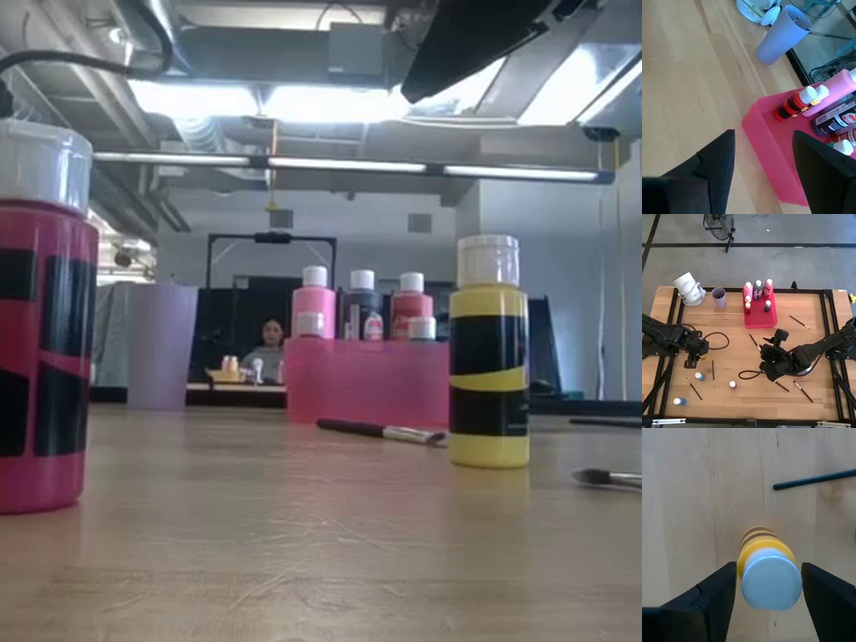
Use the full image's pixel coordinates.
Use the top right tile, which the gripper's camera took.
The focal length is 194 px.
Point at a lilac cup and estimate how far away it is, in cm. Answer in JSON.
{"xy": [782, 34], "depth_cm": 42.4}
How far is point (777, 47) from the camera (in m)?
0.452
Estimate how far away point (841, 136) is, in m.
0.427
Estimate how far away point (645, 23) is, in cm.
35.9
